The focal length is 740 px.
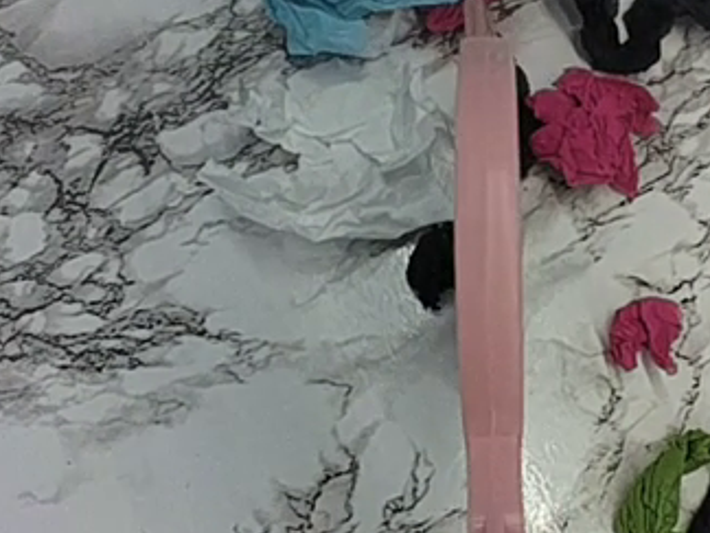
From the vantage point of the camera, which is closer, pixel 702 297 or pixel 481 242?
pixel 481 242

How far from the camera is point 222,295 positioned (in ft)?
0.944

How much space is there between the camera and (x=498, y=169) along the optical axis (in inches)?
4.24

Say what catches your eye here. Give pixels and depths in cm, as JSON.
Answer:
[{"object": "stiff plastic brush", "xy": [485, 308], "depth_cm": 10.6}, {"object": "tabletop", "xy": [44, 417], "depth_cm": 28.4}]

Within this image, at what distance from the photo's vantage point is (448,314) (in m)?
0.279

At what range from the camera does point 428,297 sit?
0.277 metres

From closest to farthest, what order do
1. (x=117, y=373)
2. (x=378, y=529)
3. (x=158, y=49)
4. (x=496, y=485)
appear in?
(x=496, y=485), (x=378, y=529), (x=117, y=373), (x=158, y=49)

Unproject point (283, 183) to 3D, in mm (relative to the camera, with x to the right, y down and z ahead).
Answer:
(-28, -32, 288)

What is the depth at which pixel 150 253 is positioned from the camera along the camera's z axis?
29.4cm

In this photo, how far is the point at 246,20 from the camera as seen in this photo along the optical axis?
313 mm

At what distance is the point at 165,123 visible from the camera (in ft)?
1.002

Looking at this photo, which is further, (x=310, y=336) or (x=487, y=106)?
(x=310, y=336)

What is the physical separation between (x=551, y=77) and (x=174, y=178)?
0.535 feet

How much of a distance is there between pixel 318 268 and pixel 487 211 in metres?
0.184

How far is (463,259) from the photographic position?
0.351 ft

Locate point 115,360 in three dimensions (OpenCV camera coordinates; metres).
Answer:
(-0.097, 0.038, 0.286)

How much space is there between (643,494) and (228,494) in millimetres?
153

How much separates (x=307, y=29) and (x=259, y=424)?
153mm
